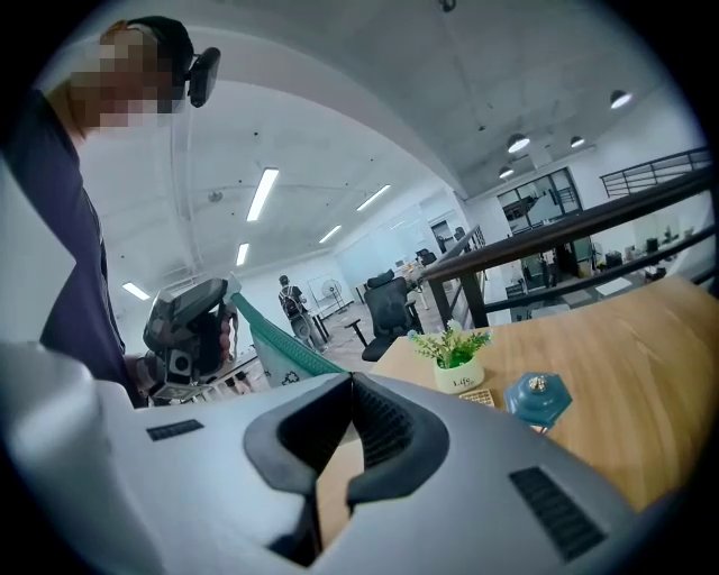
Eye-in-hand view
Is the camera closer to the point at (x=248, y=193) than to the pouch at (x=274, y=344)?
no

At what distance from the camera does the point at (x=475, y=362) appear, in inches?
13.4

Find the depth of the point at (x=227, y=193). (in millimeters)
2449

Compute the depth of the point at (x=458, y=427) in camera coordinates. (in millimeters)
47

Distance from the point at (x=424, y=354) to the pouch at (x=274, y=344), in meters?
0.403

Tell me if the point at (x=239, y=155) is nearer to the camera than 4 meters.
yes

